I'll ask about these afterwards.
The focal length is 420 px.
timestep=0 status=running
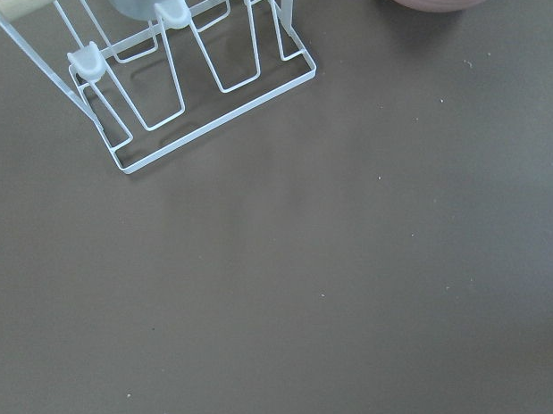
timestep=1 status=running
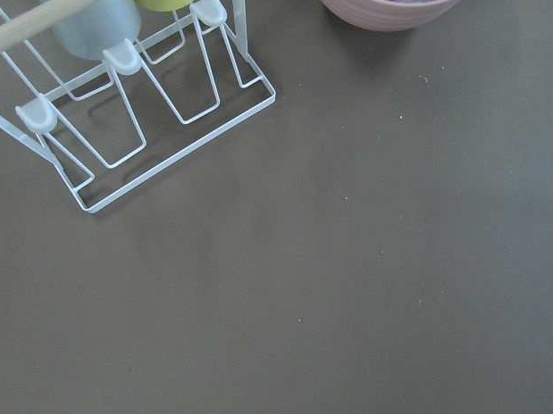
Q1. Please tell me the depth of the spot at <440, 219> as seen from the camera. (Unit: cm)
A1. 43.1

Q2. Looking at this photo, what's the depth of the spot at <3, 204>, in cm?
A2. 41.3

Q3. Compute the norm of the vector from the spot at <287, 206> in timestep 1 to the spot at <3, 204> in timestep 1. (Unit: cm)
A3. 28.4

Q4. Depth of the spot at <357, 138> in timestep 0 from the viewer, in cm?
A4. 43.5

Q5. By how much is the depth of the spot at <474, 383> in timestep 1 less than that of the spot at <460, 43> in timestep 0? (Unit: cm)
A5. 6.2

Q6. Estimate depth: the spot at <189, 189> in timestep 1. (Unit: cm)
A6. 42.6

